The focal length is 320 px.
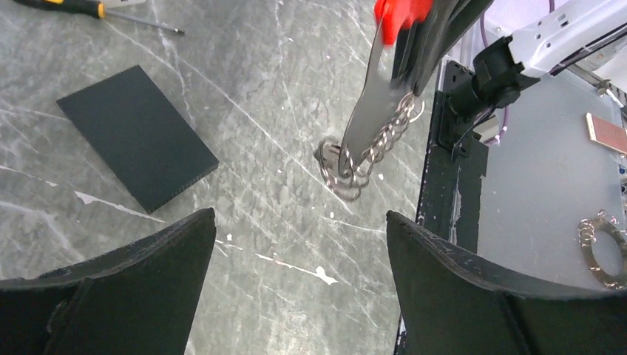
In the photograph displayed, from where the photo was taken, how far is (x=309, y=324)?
0.395 meters

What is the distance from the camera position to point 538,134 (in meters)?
0.661

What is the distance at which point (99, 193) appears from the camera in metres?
0.360

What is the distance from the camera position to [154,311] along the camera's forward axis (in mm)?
93

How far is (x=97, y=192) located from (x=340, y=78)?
0.381 m

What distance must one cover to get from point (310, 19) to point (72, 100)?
0.375 meters

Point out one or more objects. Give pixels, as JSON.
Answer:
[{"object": "yellow-and-black screwdriver", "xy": [81, 7]}, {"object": "keyring", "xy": [349, 182]}]

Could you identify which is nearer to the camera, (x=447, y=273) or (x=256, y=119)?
(x=447, y=273)

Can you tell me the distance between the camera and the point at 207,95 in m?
0.439

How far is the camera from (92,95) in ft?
1.195

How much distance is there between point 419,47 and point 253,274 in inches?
12.53

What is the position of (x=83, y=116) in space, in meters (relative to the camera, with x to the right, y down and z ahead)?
(-0.257, -0.071, 0.354)

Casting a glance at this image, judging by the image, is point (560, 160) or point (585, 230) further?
point (560, 160)

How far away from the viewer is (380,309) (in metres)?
0.432

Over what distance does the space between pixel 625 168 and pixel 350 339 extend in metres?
0.790

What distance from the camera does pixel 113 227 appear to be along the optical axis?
0.354 meters

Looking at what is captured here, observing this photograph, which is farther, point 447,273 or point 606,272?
point 606,272

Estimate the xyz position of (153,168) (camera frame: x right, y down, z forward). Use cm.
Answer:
(-18.2, -1.3, 36.3)
